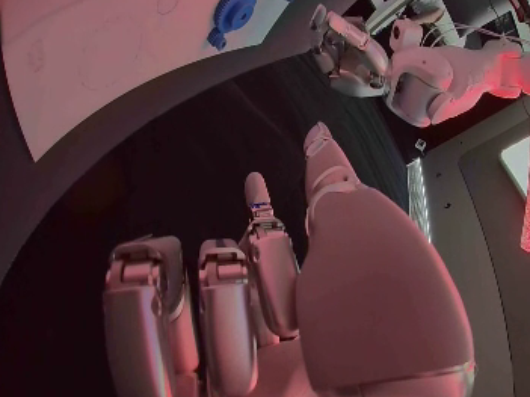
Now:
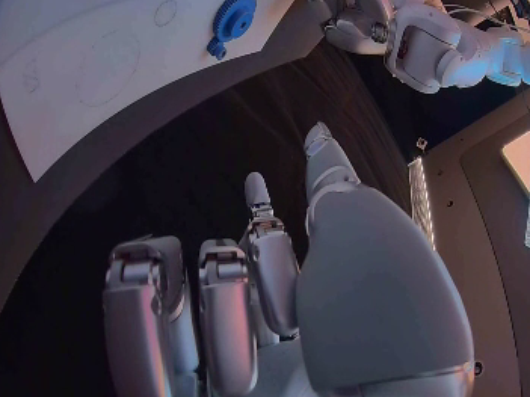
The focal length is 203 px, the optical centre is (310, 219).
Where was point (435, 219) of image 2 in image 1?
[433, 221]
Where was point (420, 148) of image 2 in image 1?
[419, 149]
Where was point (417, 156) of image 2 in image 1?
[416, 157]
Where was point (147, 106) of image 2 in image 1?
[147, 93]
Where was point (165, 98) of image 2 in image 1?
[165, 86]
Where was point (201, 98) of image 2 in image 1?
[201, 89]
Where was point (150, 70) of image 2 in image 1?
[151, 57]
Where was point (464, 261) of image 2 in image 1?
[460, 263]
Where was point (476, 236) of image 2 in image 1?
[472, 238]
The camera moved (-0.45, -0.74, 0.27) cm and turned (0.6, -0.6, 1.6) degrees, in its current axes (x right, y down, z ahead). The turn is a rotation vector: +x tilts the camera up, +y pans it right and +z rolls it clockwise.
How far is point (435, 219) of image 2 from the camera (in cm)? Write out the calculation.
In image 1: (433, 221)
Lens distortion: too large to triangulate
Estimated depth ≈ 190.6 cm
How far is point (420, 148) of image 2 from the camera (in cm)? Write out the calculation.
In image 1: (419, 149)
Lens distortion: too large to triangulate
Estimated depth ≈ 270.8 cm
